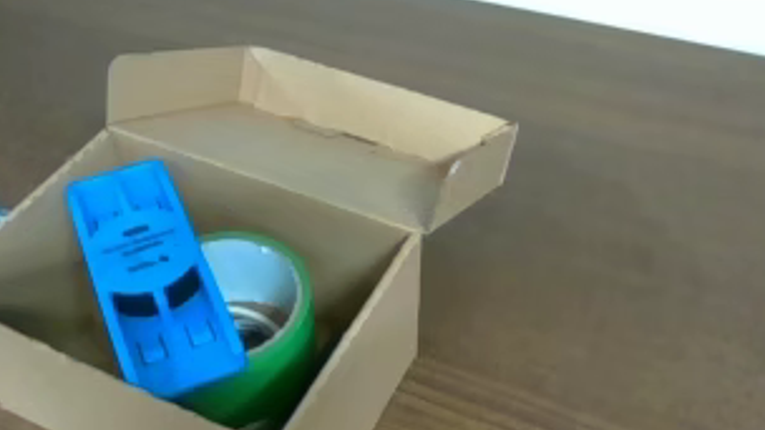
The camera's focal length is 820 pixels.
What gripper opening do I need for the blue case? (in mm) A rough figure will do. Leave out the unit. 50
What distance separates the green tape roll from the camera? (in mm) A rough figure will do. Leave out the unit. 431
